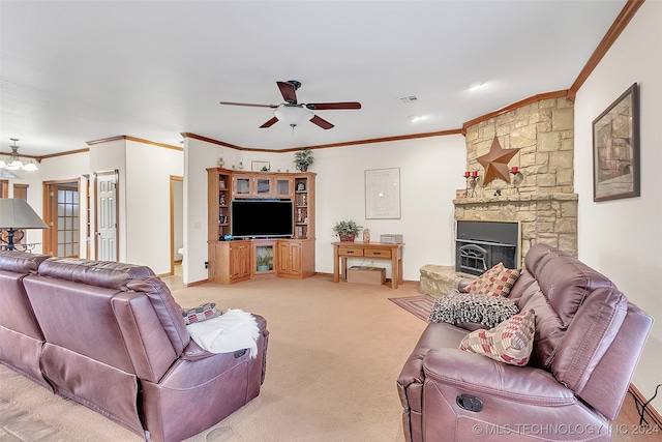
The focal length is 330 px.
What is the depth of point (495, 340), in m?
1.447
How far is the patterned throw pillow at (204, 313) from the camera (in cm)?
197.4
